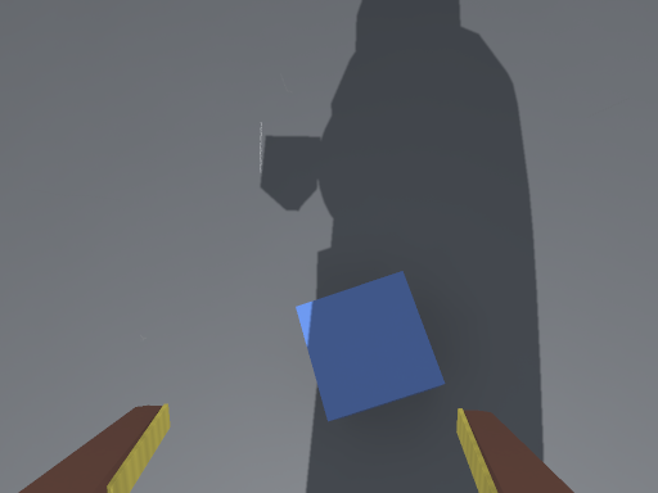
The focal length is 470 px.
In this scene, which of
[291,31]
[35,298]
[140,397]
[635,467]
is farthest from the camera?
[291,31]

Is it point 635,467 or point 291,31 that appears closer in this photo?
point 635,467

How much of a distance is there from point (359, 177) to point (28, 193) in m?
0.195

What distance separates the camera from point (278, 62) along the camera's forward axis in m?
0.280

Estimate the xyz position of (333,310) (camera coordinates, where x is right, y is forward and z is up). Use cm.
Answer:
(0.2, 18.3, -2.5)

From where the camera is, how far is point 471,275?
0.224m

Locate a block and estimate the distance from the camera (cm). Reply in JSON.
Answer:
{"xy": [368, 347], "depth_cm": 17.7}

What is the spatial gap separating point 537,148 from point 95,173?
24.4 cm

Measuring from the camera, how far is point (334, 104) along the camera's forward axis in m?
0.265

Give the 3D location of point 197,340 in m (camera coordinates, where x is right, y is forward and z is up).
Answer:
(-0.065, 0.234, -0.047)

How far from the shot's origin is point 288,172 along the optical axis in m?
0.256

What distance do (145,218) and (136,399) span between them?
0.095 metres

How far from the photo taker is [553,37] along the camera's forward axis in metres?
0.258

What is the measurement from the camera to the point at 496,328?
0.215m

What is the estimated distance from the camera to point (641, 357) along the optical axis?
7.95 inches

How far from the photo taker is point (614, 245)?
8.59 inches

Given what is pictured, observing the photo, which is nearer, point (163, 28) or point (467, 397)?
point (467, 397)

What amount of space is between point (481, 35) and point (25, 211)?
0.280 meters
